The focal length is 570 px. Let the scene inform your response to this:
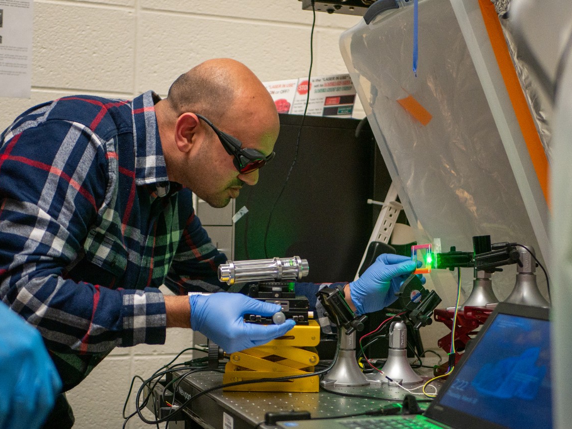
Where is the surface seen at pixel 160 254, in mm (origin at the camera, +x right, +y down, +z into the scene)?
(-307, 99, 1390)

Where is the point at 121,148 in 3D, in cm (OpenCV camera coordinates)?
(-35, -14, 121)

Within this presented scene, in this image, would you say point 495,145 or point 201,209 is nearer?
point 495,145

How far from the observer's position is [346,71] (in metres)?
2.20

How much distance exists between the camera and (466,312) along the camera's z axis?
1.00 m

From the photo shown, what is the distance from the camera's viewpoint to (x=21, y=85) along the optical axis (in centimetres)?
184

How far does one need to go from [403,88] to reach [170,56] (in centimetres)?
101

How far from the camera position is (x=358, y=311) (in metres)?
1.29

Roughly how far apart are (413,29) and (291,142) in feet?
1.64

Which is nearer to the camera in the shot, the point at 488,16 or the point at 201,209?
the point at 488,16

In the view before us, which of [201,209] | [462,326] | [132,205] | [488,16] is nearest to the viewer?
[488,16]

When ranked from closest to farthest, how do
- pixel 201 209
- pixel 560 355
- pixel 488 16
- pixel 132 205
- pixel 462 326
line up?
1. pixel 560 355
2. pixel 488 16
3. pixel 462 326
4. pixel 132 205
5. pixel 201 209

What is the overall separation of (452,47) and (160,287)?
1.28m

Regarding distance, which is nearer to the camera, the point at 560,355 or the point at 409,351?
the point at 560,355

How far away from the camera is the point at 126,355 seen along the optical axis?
6.14 feet

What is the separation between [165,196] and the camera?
133 centimetres

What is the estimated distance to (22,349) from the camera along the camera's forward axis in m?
0.67

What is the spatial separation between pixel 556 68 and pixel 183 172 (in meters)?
1.01

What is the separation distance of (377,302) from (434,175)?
31 cm

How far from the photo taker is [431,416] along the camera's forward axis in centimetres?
76

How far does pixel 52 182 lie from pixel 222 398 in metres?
0.49

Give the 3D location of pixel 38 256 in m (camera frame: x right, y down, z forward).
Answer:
(-0.43, 0.07, 0.99)

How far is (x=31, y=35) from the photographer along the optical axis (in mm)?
1847
